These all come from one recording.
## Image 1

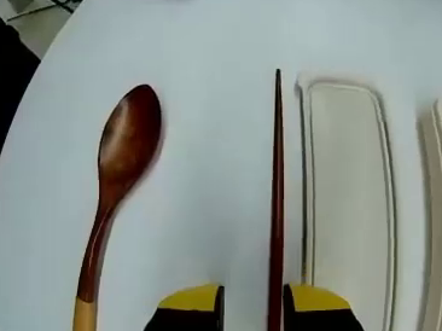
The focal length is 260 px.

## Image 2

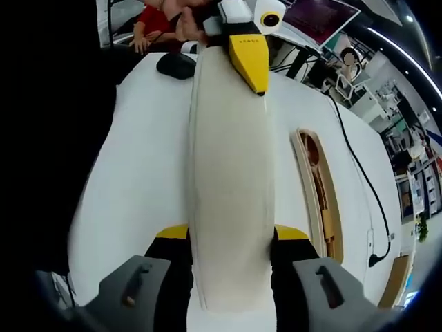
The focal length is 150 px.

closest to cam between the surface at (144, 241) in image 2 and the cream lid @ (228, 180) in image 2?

the cream lid @ (228, 180) in image 2

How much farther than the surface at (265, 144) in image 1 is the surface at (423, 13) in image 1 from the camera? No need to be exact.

~29 mm

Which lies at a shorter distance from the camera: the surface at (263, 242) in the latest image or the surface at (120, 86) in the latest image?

the surface at (263, 242) in the latest image

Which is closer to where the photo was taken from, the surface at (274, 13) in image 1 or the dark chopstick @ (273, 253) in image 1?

the dark chopstick @ (273, 253) in image 1

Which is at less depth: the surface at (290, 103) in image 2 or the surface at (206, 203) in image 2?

the surface at (206, 203) in image 2

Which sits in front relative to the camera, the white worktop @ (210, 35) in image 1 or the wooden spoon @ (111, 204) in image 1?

the wooden spoon

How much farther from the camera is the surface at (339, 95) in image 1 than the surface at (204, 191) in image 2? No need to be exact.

57 mm

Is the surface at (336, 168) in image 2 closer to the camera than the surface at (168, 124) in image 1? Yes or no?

no

